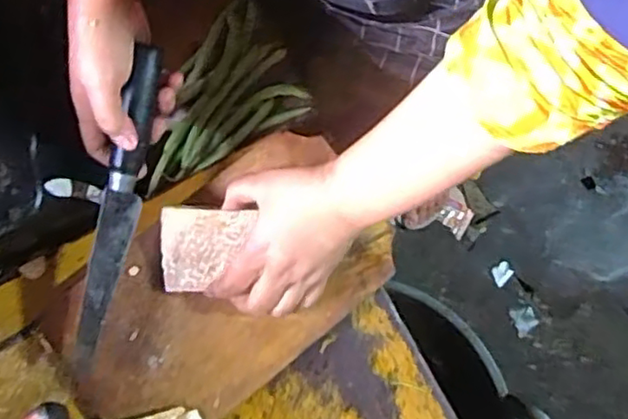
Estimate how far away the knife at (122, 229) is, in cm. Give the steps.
Edges: (150, 44), (85, 372)
Actual size across the line of sight: about 25.0 cm
Apparent size = sqrt((150 - 85)^2 + (372 - 44)^2) = 334 px
Focal length: about 650 px
Distance from the camera = focal length * actual size / apparent size = 650 * 25.0 / 334 = 48.7 cm
